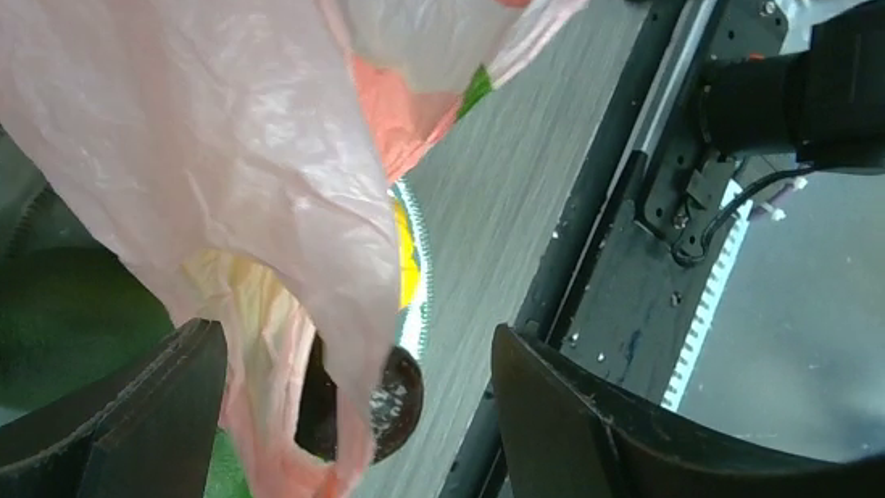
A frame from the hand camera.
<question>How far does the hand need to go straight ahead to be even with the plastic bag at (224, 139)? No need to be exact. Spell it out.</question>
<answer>one centimetre</answer>
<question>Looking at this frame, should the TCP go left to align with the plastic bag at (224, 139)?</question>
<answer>yes</answer>
